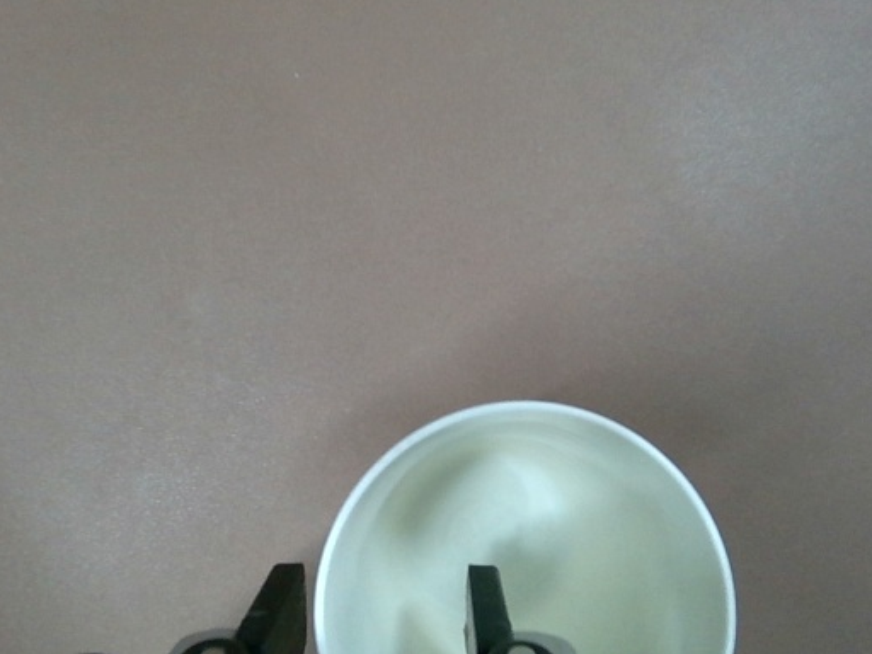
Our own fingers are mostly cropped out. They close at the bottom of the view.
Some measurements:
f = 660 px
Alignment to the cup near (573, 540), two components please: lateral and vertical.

Move the gripper 53 millimeters right and 13 millimeters up.

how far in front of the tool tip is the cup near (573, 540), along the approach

25 millimeters or so.

